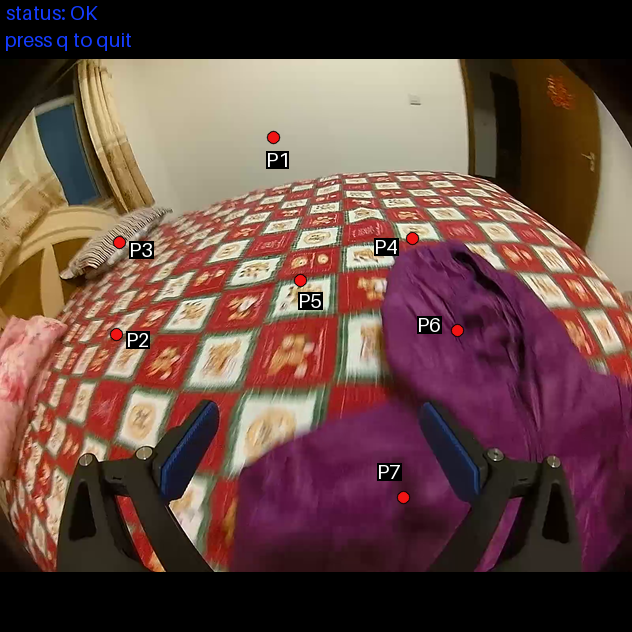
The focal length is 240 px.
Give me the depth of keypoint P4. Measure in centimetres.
Around 40.1 cm.
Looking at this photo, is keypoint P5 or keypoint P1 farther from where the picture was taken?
Keypoint P1.
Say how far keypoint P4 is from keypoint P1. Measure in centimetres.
Around 162.4 cm.
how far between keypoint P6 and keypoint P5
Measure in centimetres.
Around 23.3 cm.
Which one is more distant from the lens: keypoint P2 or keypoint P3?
Keypoint P3.
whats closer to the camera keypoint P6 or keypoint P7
Keypoint P7.
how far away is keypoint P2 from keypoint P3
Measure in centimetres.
Around 74.4 cm.
